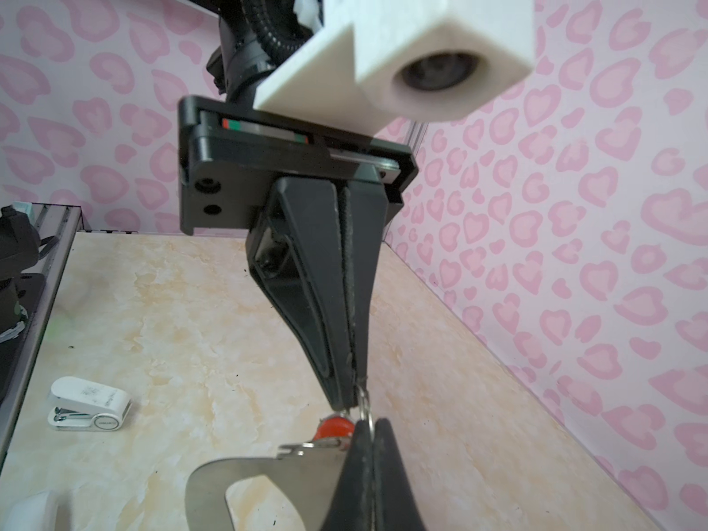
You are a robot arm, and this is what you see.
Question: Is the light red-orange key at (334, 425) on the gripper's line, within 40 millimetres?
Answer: Yes.

